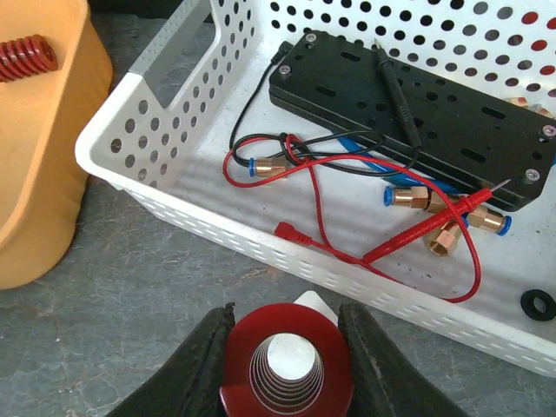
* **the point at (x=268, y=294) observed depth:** 21.8 centimetres
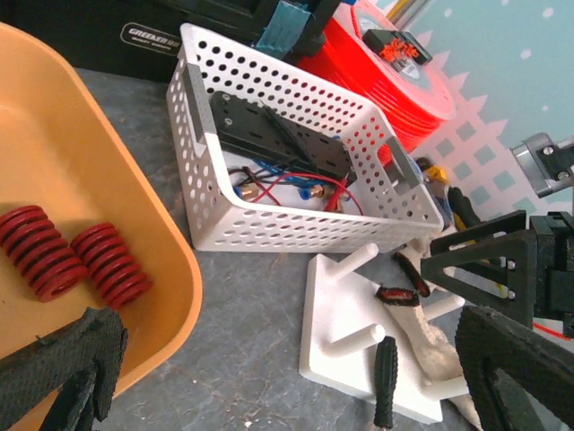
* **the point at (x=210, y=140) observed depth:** 25.7 centimetres
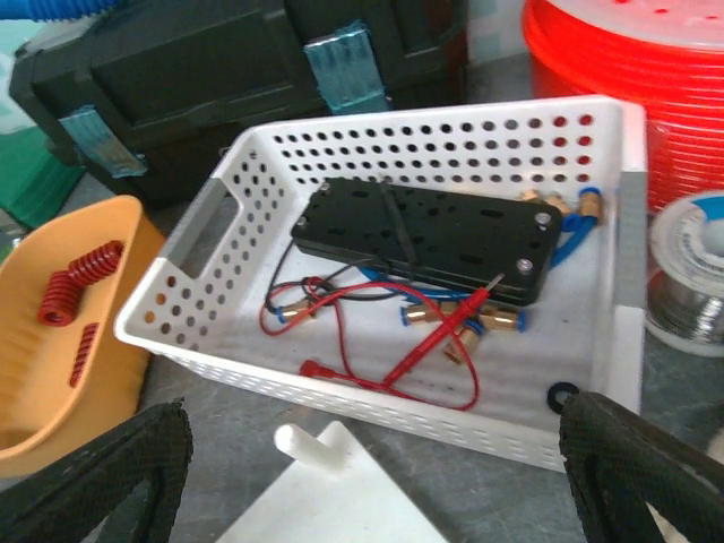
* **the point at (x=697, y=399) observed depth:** 22.5 centimetres
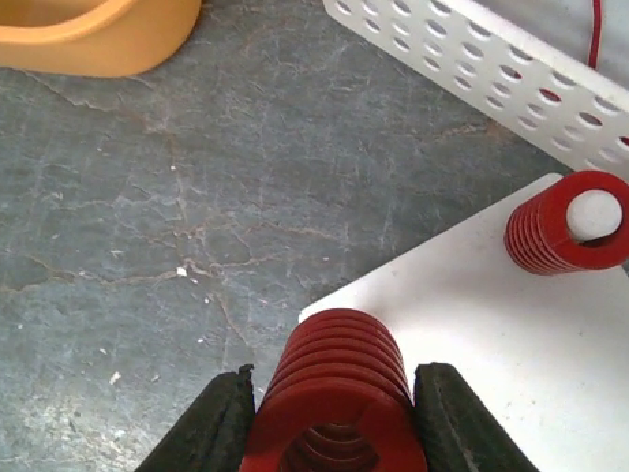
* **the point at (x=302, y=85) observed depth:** 23.8 centimetres
